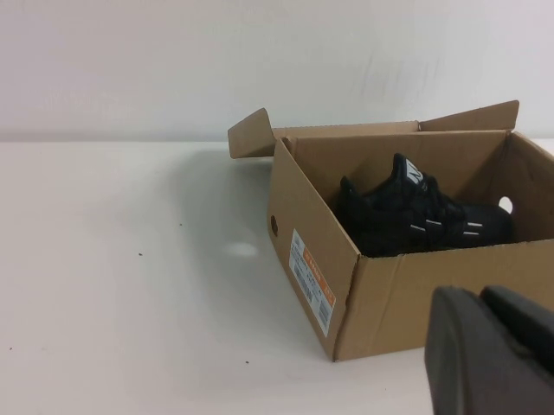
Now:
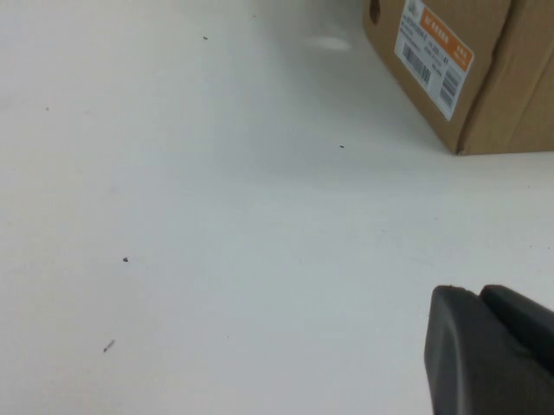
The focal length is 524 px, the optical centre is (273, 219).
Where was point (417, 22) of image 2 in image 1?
[301, 254]
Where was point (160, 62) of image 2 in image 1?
[104, 287]
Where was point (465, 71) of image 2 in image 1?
[331, 307]
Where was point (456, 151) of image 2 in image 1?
[333, 360]
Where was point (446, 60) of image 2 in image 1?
[320, 292]
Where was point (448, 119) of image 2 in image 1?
[325, 336]
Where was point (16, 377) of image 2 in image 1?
out of view
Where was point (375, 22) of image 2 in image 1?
[275, 235]
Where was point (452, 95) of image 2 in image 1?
[325, 320]
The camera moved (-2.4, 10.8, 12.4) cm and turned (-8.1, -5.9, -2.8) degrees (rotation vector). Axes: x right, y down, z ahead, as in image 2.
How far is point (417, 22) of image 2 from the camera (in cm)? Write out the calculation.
Match in image 1: (301, 254)
Lens distortion: small
With the camera's turn undone = (301, 254) rotated by (8.1, 5.9, 2.8) degrees = (356, 182)
Parallax in y = 182 - 22 = 160 px
Pixels from centre = 182 - 219 = -37 px
Depth = (focal length * move down - pixels from centre * move ahead) / parallax = (524 * 10.8 - (-37) * 12.4) / 160 = (5659.2 - (-458.8)) / 160 = 6118 / 160 = 38.2 cm
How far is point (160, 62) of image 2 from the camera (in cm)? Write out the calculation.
Match in image 1: (104, 287)
Lens distortion: small
With the camera's turn undone = (104, 287) rotated by (8.1, 5.9, 2.8) degrees = (162, 205)
Parallax in y = 205 - 62 = 143 px
Pixels from centre = 205 - 219 = -14 px
Depth = (focal length * move down - pixels from centre * move ahead) / parallax = (524 * 10.8 - (-14) * 12.4) / 143 = (5659.2 - (-173.6)) / 143 = 5832.8 / 143 = 40.8 cm
